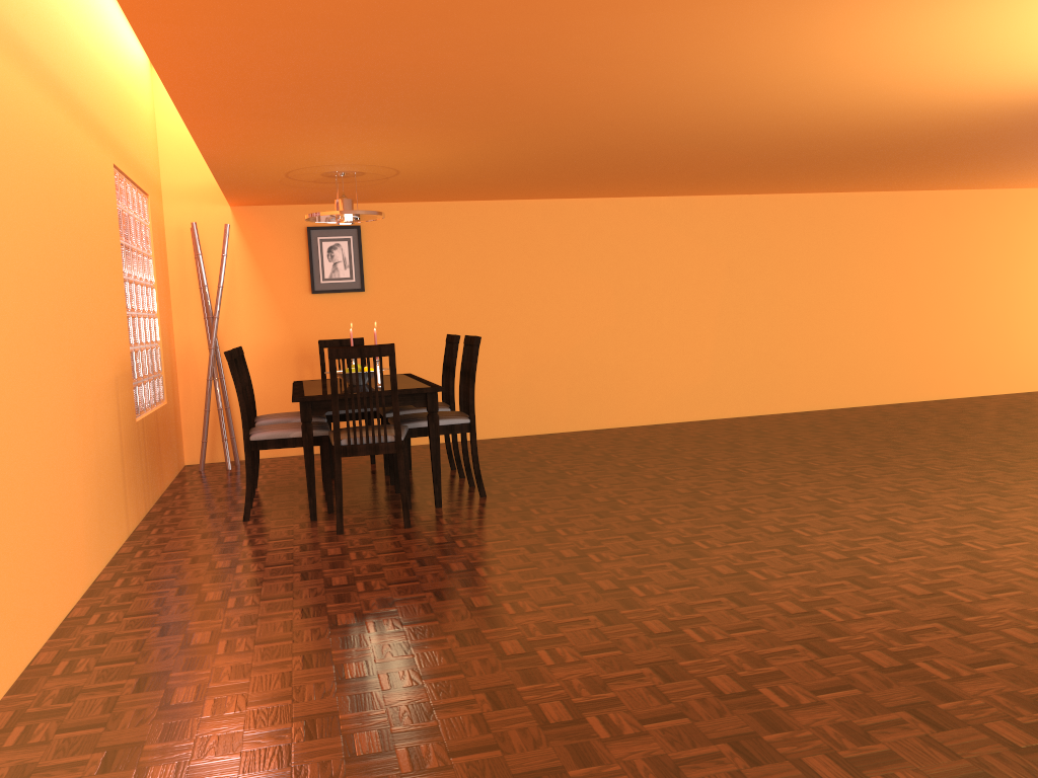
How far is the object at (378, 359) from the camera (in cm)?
442.3
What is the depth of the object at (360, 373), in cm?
466.7
